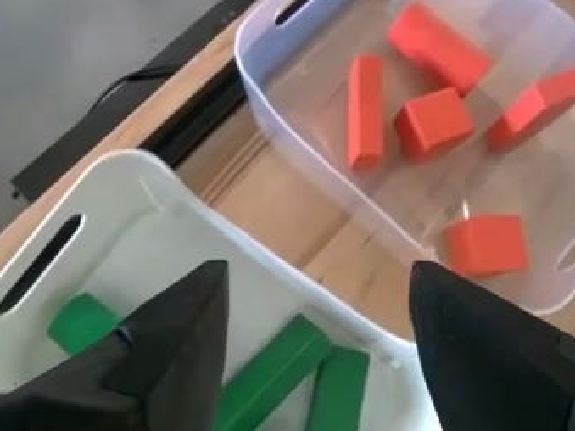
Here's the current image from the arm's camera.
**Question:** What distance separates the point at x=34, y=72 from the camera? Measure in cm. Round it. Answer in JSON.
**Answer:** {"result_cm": 129}

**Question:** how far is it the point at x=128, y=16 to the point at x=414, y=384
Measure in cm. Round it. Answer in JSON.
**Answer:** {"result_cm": 129}

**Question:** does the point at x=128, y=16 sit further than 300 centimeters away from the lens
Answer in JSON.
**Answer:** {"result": false}

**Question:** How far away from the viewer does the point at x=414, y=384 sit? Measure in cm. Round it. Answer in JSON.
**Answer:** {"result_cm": 28}

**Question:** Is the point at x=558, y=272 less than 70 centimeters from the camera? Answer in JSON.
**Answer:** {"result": true}

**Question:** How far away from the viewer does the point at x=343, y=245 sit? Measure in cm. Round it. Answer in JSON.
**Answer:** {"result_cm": 32}

